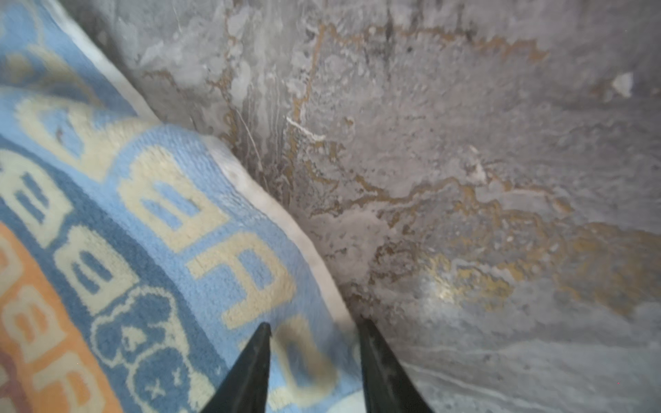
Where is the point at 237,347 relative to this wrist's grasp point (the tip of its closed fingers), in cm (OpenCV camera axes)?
(-3.2, 0.7, 0.4)

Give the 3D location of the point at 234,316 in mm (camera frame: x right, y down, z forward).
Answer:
(-34, 45, 98)

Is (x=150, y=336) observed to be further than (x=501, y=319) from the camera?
Yes

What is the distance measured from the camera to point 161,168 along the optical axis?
3.53 inches

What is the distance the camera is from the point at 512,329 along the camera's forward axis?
0.278 ft

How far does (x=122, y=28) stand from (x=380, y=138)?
0.398 feet

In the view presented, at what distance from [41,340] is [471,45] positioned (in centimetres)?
23.0

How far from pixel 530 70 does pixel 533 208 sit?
43 millimetres

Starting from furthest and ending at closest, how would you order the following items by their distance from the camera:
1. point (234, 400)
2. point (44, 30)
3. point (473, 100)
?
1. point (44, 30)
2. point (473, 100)
3. point (234, 400)

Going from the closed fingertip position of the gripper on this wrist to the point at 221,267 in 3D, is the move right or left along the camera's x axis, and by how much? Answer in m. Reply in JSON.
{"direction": "left", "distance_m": 0.038}

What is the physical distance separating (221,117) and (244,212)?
0.130 ft

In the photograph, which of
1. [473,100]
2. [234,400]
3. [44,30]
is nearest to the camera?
[234,400]

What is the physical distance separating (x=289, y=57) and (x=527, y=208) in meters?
0.100

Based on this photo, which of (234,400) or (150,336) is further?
(150,336)

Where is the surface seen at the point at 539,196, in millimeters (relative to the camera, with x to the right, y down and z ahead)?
(76, -2, 78)

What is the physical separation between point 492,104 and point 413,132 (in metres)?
0.026

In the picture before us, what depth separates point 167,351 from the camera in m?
0.106

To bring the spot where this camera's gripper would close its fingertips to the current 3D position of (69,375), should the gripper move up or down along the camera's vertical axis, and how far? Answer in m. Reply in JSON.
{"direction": "down", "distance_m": 0.034}

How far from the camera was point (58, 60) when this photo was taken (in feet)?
0.330

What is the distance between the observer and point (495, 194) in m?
0.081

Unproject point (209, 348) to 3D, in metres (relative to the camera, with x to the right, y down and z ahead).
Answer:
(-0.047, 0.061, 0.103)

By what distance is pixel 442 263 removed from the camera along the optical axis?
0.087 meters

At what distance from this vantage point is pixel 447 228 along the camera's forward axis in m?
0.085

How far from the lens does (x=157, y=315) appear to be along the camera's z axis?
10.6 cm

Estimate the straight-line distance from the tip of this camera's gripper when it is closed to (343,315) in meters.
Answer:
0.016

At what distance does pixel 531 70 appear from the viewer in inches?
2.95

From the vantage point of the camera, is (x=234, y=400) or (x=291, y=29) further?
(x=291, y=29)
